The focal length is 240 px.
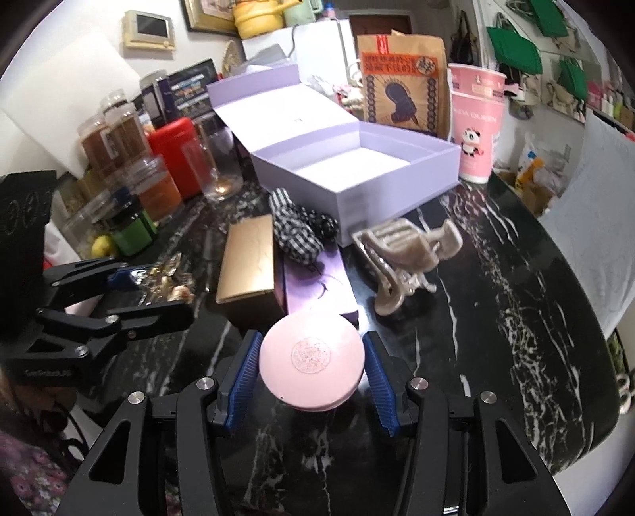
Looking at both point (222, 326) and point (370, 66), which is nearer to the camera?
point (222, 326)

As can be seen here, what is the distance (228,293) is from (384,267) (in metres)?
0.11

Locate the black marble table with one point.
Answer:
(535, 317)

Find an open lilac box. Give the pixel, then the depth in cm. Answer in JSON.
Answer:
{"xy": [356, 167], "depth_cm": 36.6}

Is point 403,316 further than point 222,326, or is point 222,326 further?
point 222,326

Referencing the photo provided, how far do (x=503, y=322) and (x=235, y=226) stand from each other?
0.838 feet

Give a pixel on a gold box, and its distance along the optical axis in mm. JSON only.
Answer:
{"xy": [248, 264], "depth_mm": 185}

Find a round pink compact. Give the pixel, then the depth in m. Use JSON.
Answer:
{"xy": [311, 359], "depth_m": 0.104}

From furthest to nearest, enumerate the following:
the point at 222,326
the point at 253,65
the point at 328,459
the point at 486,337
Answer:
the point at 253,65, the point at 222,326, the point at 486,337, the point at 328,459

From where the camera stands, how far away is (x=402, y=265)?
0.434 feet

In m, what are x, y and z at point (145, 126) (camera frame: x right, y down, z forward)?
(-0.365, -0.315, 0.368)

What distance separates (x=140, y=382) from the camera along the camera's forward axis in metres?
0.16

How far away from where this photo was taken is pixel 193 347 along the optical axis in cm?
18.3

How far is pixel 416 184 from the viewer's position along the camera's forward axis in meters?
0.25

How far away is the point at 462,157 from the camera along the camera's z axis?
282mm

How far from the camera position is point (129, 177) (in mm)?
294

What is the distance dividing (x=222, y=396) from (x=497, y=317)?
0.637ft

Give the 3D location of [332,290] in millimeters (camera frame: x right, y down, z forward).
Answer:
(15, 15, 181)

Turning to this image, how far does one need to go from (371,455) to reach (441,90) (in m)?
0.47

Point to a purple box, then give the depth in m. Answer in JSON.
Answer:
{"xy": [318, 283], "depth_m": 0.189}

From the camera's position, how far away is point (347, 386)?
0.10 meters

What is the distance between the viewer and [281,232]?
19.5 centimetres
